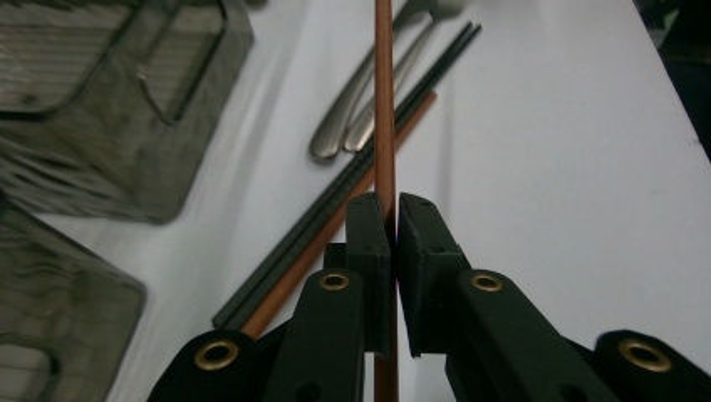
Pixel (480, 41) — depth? About 23.7 cm
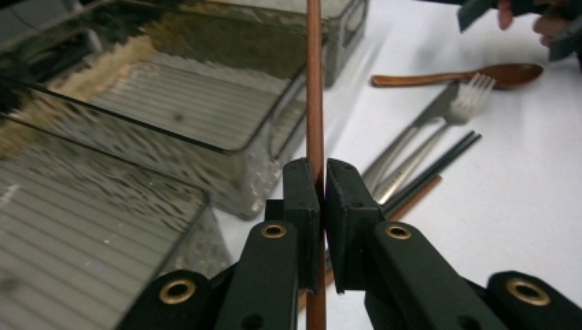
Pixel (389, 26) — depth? About 42.4 cm
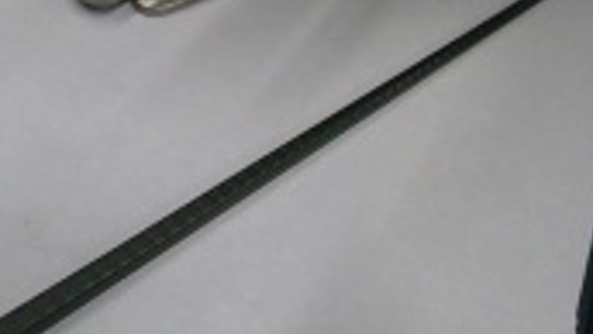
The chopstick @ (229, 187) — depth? About 18.3 cm
